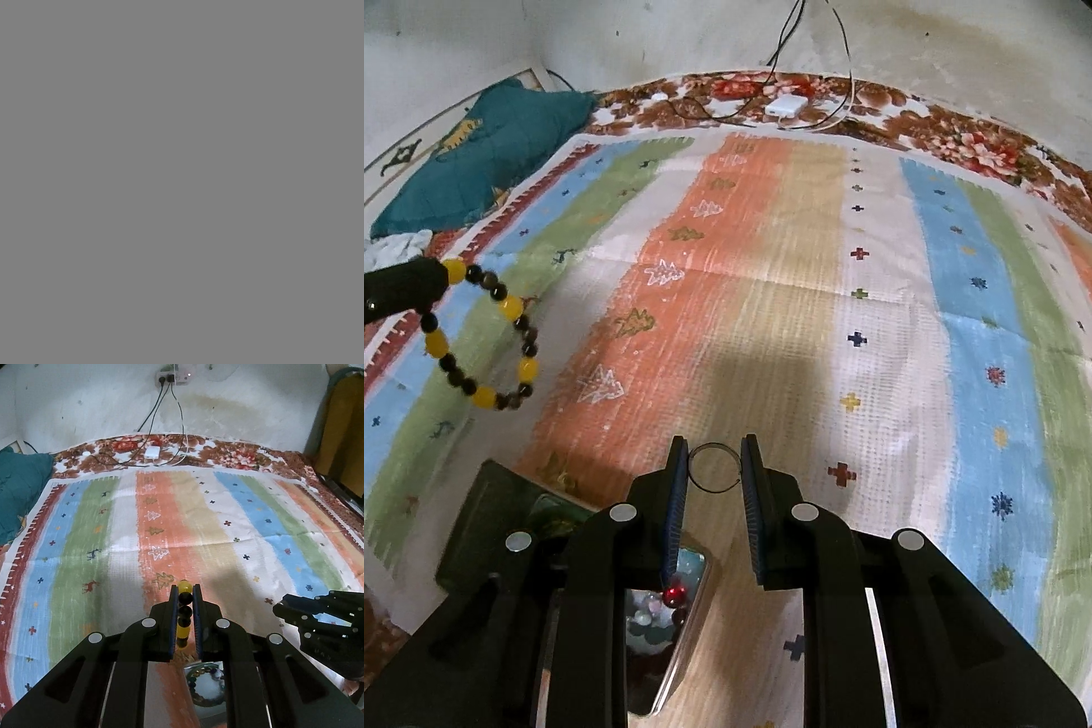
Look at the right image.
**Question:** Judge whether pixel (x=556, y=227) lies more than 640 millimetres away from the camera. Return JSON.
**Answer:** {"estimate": false}

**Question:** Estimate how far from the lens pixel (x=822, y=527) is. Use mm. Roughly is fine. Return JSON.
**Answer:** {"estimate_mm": 73}

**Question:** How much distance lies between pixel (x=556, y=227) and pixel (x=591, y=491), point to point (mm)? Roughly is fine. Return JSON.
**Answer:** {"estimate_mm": 382}

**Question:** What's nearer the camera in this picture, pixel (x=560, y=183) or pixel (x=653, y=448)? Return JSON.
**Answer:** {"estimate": "pixel (x=653, y=448)"}

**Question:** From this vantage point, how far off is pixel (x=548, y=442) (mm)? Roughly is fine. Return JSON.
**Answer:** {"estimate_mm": 235}

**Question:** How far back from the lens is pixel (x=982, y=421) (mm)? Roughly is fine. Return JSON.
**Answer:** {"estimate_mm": 220}

